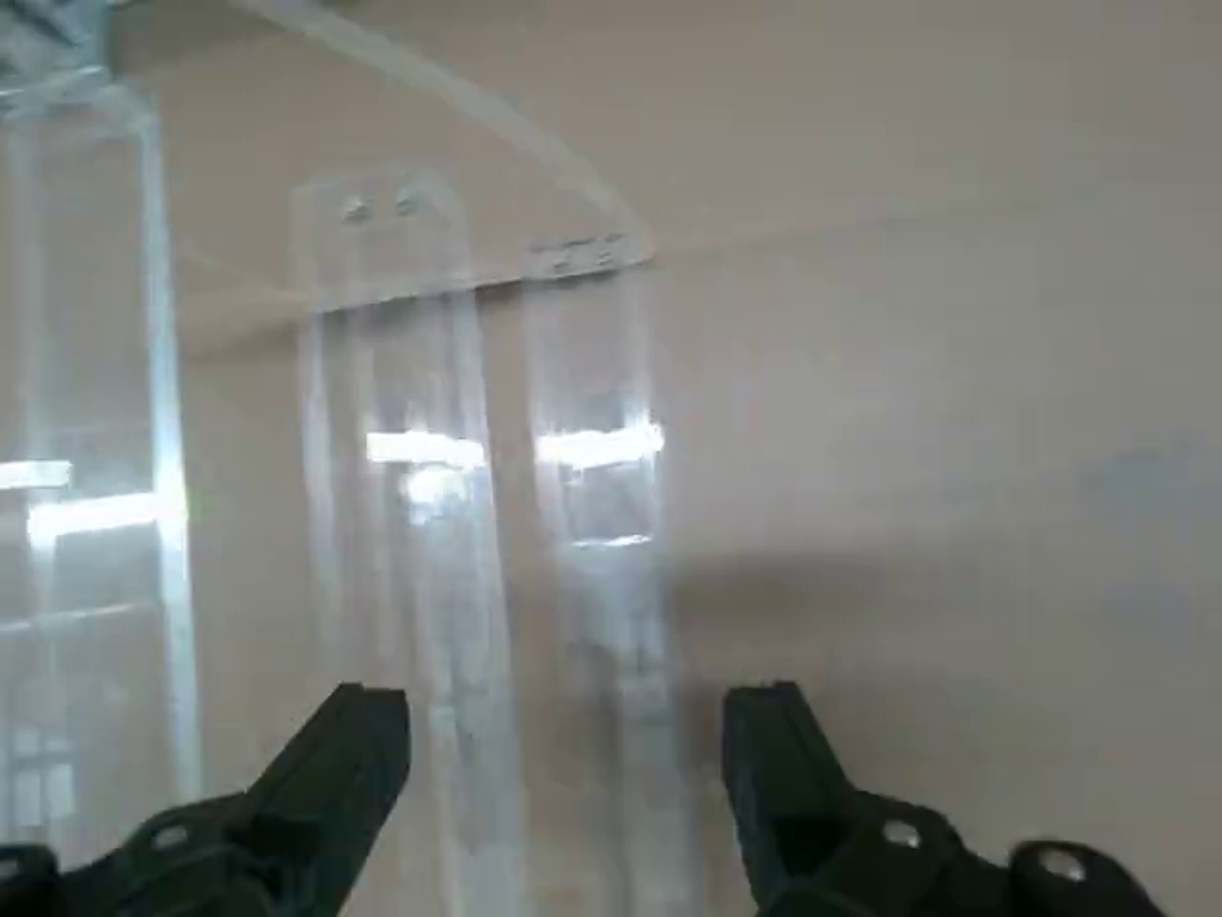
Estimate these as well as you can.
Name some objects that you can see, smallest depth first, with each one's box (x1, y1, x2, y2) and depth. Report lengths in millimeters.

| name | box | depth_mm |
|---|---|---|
| clear plastic strip | [525, 246, 703, 917] | 326 |
| clear plastic strip | [294, 170, 533, 917] | 340 |
| clear plastic box | [0, 86, 200, 864] | 357 |

